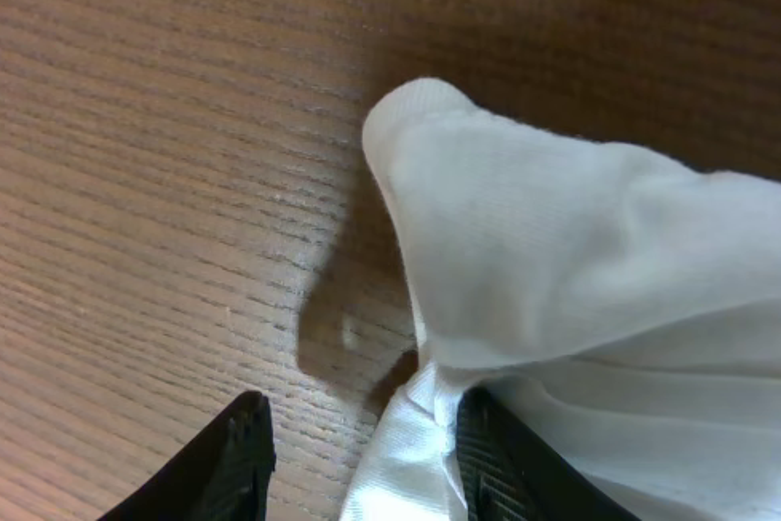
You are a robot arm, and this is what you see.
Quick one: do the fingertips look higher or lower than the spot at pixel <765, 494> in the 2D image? higher
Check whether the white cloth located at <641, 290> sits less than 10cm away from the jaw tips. yes
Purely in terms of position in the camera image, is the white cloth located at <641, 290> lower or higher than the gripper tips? higher
